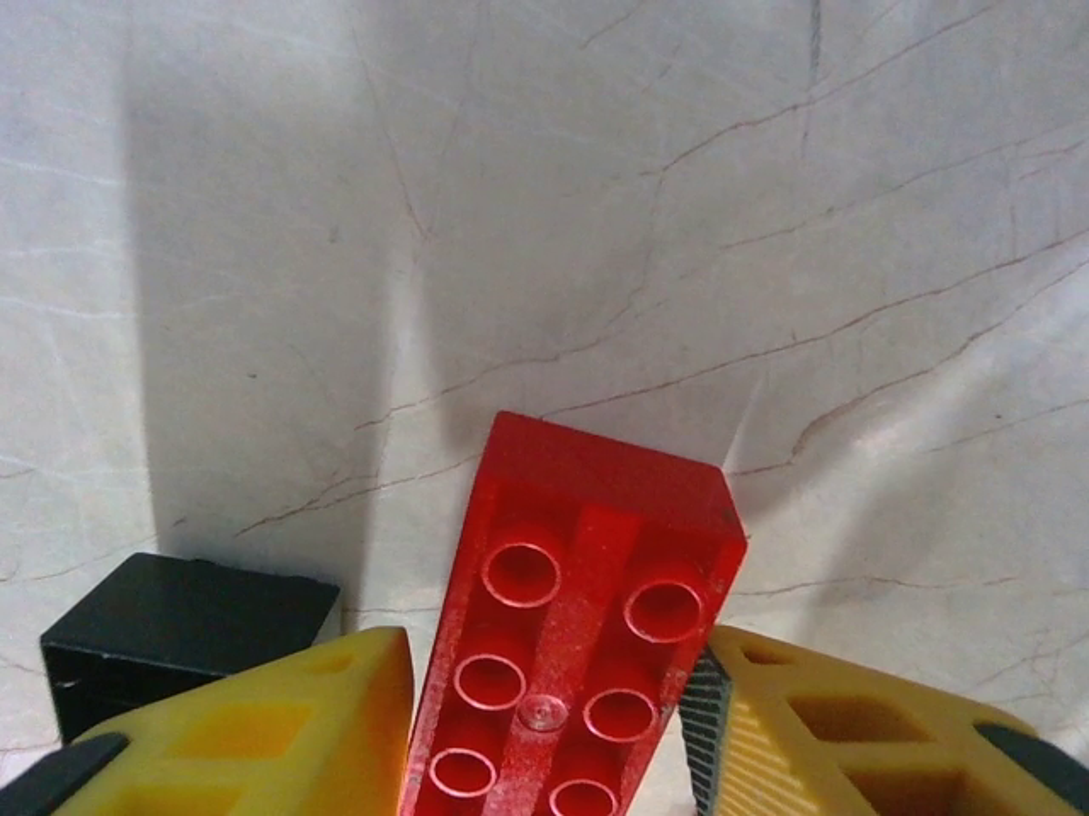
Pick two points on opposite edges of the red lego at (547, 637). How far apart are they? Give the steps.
True size ≈ 3.0 cm
Opposite edges: (443, 610), (688, 674)
Apparent size = √((688 − 443)² + (674 − 610)²) = 253 px
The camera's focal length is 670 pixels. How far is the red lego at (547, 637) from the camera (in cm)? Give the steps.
Depth = focal length × true size / apparent size = 670 × 3.0 / 253 = 7.9 cm
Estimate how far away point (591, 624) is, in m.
0.08
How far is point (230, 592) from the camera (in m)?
0.10
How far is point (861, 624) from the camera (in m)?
0.10
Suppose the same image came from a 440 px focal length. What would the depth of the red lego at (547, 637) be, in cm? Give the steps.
Depth = focal length × true size / apparent size = 440 × 3.0 / 253 = 5.2 cm
